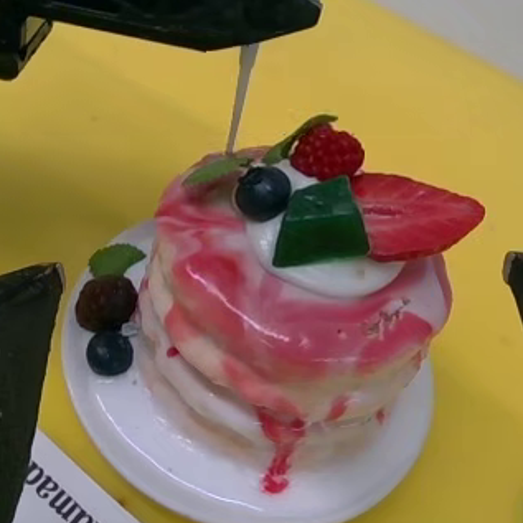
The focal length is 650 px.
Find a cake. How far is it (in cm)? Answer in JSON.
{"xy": [296, 296], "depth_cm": 15.5}
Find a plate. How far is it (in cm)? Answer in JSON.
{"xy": [212, 487], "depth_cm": 17.8}
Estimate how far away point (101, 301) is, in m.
0.196
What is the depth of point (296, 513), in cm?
17.7
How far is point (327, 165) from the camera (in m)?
0.168
